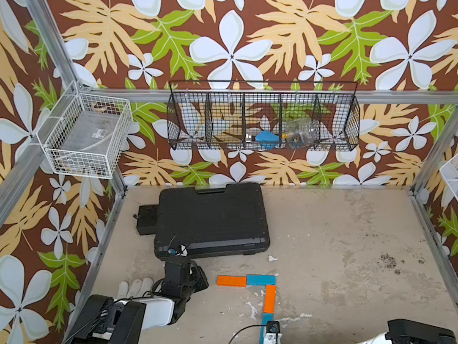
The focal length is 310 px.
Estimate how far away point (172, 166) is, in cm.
120.0
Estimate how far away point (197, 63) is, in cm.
89.6
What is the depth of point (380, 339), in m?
0.47
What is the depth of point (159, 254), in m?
0.98
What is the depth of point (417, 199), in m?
1.25
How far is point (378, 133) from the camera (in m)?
1.09
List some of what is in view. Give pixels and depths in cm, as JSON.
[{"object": "white wire basket", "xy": [82, 135], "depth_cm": 86.5}, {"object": "black wire basket", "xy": [226, 115], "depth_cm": 98.3}, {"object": "blue object in basket", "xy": [268, 140], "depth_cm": 94.6}, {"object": "black plastic tool case", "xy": [186, 223], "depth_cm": 102.3}]
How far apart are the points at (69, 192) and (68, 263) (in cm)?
21.3
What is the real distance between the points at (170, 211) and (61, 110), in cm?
42.2
